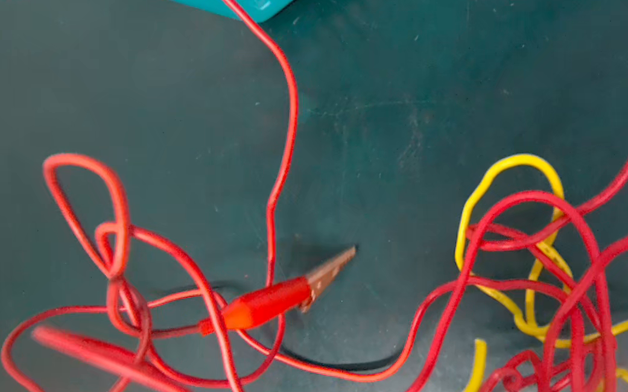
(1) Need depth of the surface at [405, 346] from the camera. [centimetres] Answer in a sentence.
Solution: The camera is separated from the surface at [405, 346] by 17.3 centimeters.
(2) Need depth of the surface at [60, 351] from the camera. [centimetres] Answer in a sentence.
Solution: The camera sees the surface at [60, 351] at a depth of 27.8 centimeters.
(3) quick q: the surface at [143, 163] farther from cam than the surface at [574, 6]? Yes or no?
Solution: yes
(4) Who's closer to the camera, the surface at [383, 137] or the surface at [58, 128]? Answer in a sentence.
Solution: Measured from the camera, the closer of the surface at [383, 137] and the surface at [58, 128] is the surface at [383, 137].
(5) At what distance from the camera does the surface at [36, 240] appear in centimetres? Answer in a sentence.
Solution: In camera coordinates, the surface at [36, 240] has a depth of 29.6 centimeters.
